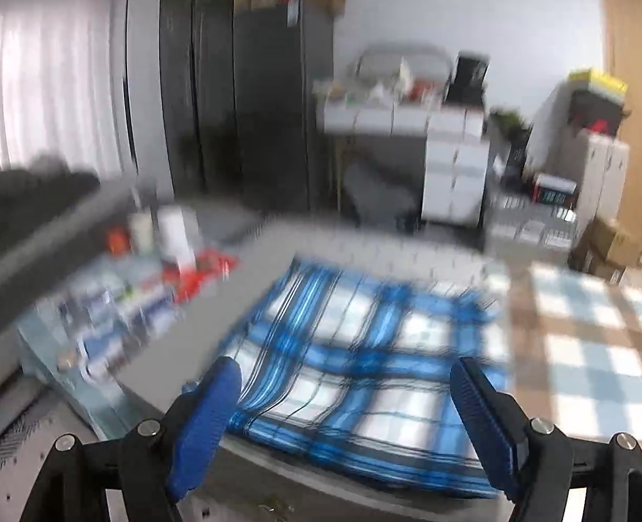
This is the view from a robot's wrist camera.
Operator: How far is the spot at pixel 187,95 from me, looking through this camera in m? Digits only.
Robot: 1.87
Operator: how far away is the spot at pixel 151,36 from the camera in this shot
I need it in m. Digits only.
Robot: 1.71
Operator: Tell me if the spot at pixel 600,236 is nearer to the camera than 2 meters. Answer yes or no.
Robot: yes
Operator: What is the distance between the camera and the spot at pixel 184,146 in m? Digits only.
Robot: 2.07
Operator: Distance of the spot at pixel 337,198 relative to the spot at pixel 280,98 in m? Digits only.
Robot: 0.67
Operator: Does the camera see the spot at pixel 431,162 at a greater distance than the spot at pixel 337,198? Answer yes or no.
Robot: no
